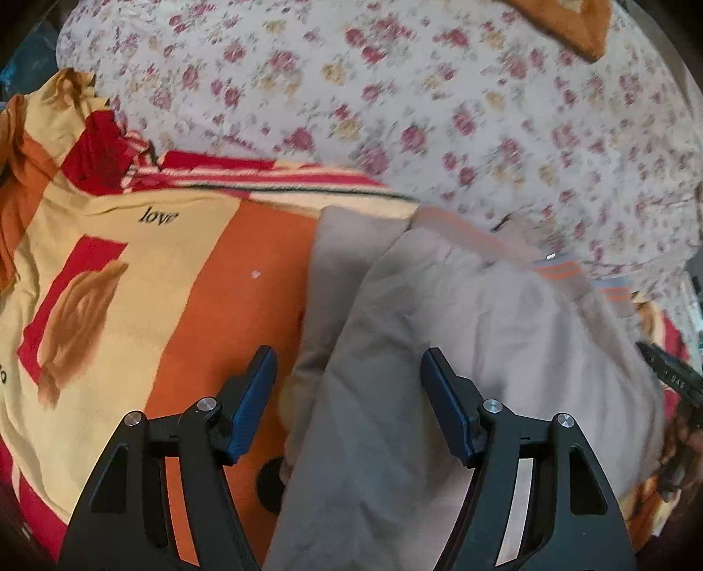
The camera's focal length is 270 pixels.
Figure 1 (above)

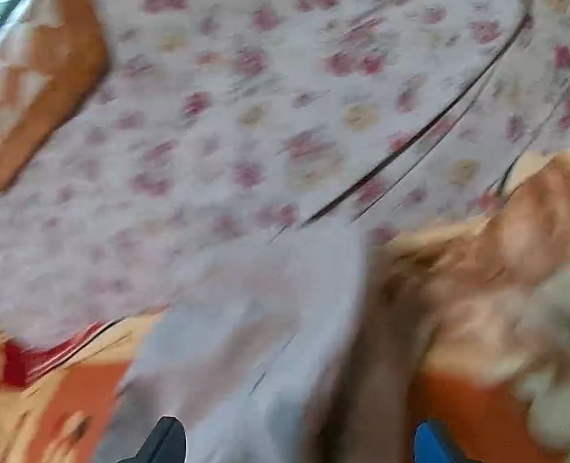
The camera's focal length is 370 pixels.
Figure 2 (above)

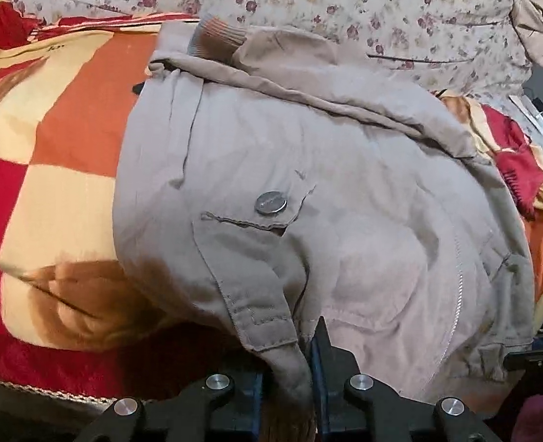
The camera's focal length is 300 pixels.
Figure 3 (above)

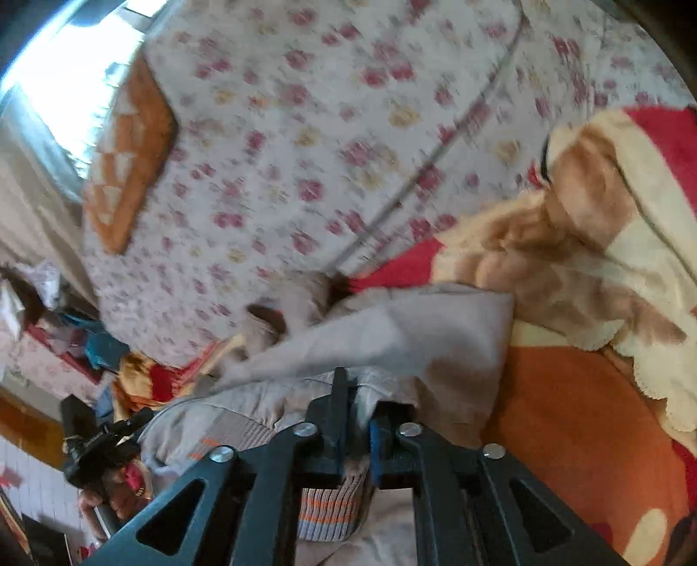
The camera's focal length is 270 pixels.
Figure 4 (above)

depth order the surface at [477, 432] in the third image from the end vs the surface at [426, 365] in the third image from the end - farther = The surface at [426, 365] in the third image from the end
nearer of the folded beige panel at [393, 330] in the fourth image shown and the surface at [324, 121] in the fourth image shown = The folded beige panel at [393, 330] in the fourth image shown
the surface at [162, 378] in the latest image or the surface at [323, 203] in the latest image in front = The surface at [323, 203] in the latest image
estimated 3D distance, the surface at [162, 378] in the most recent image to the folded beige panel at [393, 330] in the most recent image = 708 mm
